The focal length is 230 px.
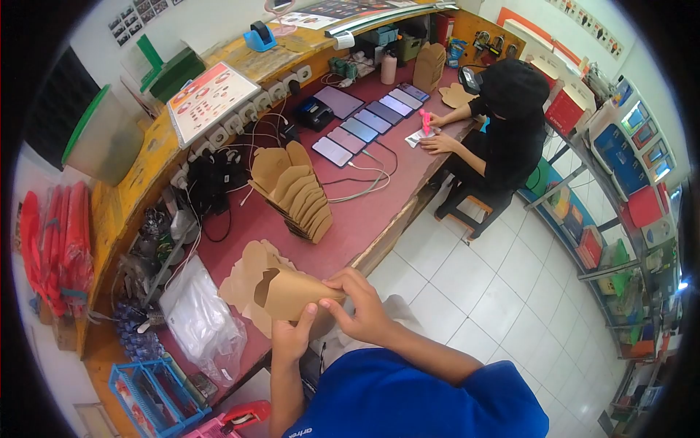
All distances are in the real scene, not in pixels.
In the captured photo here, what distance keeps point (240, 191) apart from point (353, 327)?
70.9 centimetres

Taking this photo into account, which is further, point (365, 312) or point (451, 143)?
point (451, 143)

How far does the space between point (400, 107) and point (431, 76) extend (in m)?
0.224

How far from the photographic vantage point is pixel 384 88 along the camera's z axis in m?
0.928

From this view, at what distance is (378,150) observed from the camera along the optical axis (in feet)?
2.687

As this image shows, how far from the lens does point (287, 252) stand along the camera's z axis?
2.343 ft

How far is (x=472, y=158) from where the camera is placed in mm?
766

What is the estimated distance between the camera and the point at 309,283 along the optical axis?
332mm

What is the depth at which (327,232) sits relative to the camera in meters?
0.734

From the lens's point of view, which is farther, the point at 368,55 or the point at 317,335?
the point at 368,55

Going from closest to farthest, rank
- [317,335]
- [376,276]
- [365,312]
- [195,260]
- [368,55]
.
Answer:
[365,312], [317,335], [195,260], [368,55], [376,276]

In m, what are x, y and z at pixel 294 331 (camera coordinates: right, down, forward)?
(-0.089, 0.148, 0.298)

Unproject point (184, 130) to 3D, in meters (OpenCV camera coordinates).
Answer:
(-0.405, -0.238, 0.379)

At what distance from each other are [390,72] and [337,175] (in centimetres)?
61.0

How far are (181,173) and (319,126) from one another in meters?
0.602

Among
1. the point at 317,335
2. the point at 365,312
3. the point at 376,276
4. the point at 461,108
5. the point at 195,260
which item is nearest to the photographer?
the point at 365,312

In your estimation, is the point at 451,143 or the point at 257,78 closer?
the point at 257,78

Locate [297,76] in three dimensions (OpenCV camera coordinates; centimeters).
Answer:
(-25.9, -70.5, 82.7)

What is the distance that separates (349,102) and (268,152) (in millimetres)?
650

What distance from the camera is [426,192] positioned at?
1393mm

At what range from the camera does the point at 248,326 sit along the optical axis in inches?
25.10

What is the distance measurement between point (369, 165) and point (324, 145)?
19.6 cm

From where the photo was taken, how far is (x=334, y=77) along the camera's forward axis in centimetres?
94.5
